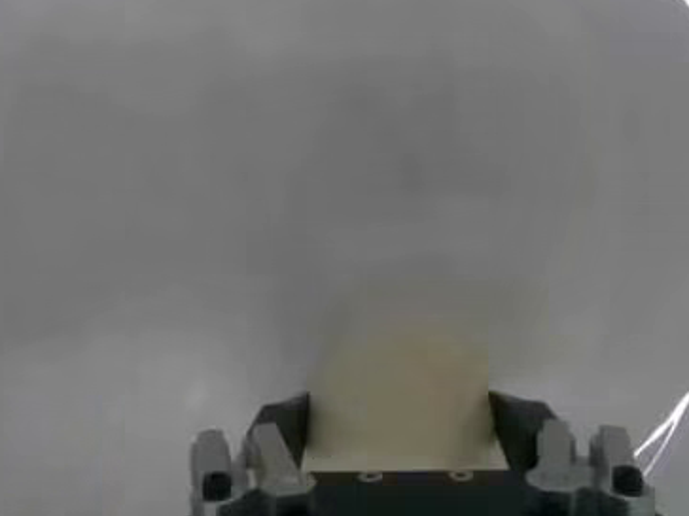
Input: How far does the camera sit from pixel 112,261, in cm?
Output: 20.7
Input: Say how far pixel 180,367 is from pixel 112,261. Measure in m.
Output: 0.042
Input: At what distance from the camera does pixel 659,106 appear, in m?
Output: 0.244
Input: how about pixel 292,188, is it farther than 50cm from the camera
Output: Nope
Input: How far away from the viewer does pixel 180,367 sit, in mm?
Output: 216
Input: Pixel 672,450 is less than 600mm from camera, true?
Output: Yep
